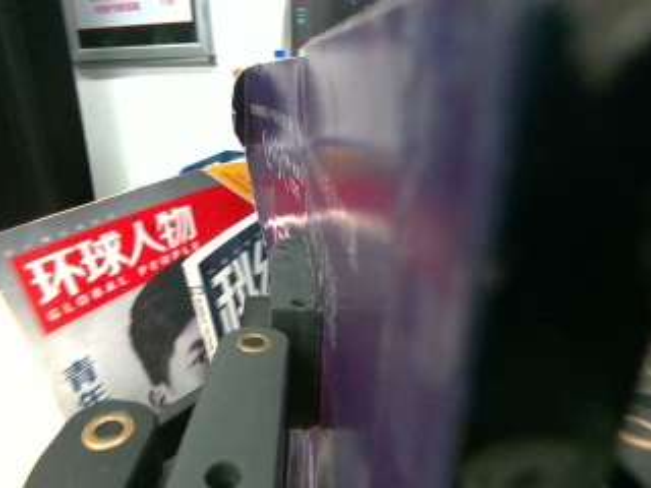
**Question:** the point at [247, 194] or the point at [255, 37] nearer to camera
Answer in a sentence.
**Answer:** The point at [247, 194] is nearer.

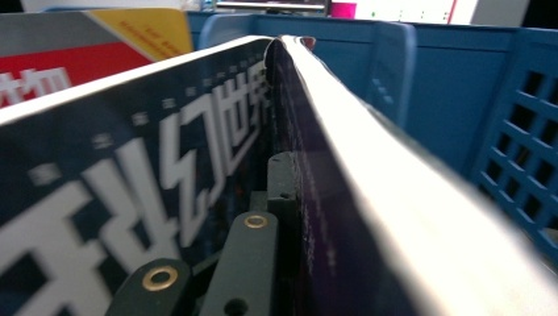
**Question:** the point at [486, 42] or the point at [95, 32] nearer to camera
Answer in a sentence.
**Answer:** The point at [95, 32] is nearer.

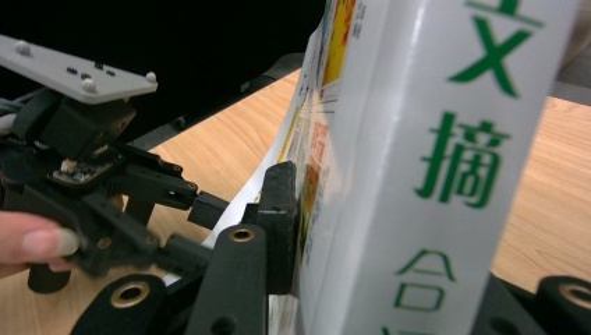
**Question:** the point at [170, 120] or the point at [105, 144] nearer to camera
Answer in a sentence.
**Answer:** The point at [105, 144] is nearer.

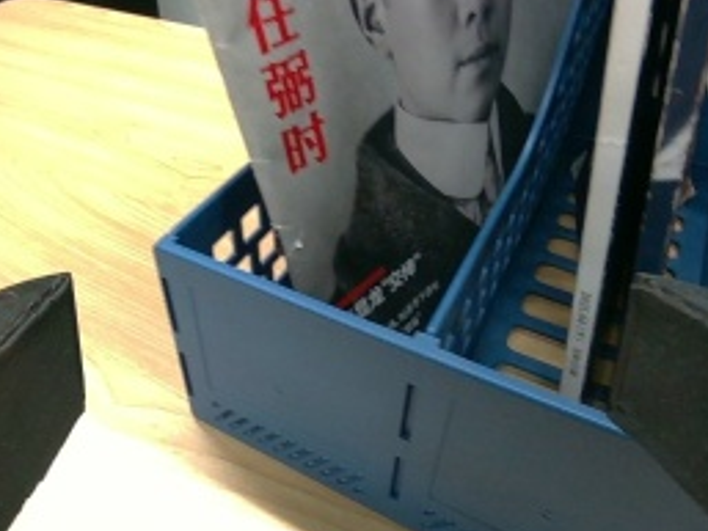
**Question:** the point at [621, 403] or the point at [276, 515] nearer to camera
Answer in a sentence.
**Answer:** The point at [621, 403] is nearer.

